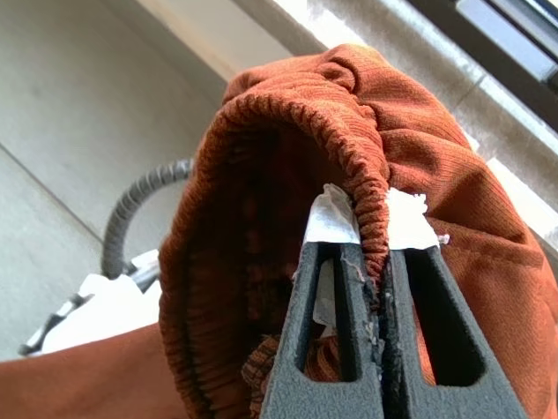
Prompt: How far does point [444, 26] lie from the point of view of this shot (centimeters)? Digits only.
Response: 50.7

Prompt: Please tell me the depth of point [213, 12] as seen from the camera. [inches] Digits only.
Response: 25.9

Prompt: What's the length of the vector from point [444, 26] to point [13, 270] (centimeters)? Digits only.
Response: 54.6

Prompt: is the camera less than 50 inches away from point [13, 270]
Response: Yes

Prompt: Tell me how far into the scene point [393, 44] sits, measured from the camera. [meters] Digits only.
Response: 0.533

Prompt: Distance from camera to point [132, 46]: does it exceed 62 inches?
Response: No

